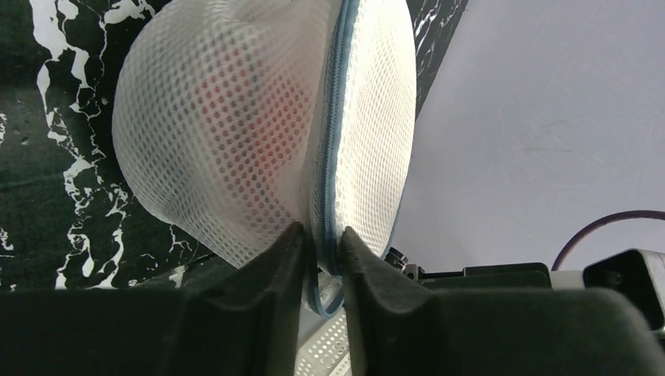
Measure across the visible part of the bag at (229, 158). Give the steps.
True span: about 16.0 cm
Edge pixels: (118, 158), (409, 158)
Span in the image = 409 - 118 = 291 px
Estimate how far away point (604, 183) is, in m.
0.504
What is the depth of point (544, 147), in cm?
53.8
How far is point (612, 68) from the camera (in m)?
0.473
